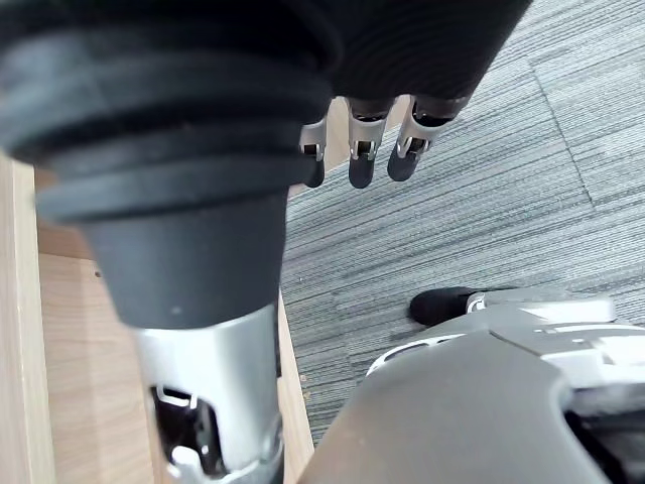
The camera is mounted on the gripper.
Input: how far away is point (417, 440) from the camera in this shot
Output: From the lens, point (417, 440) is about 6 cm away.
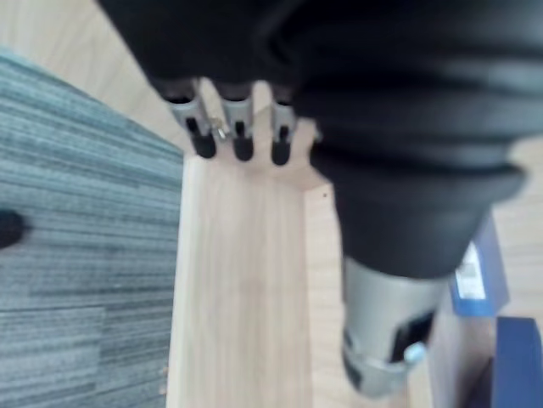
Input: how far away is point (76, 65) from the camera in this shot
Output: From the lens, point (76, 65) is about 36 cm away.
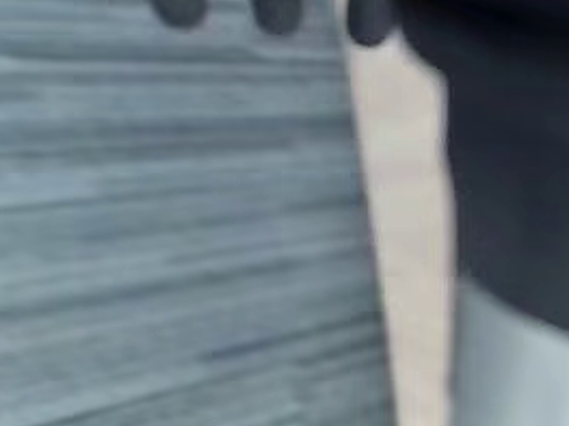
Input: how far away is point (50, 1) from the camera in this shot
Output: From the lens, point (50, 1) is about 61 cm away.
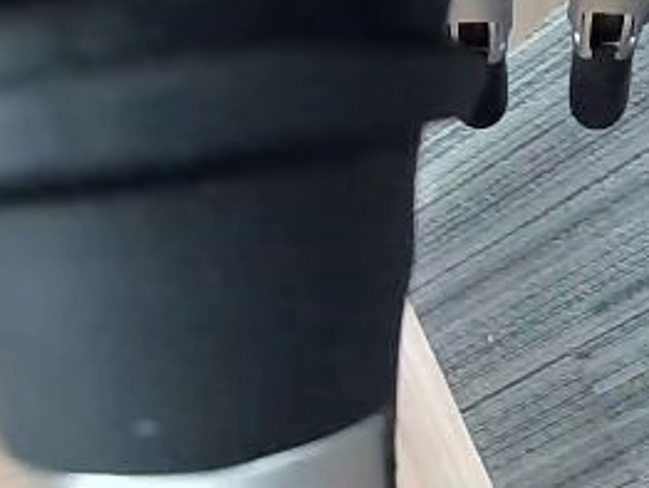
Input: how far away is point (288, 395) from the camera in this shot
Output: From the lens, point (288, 395) is about 5 cm away.
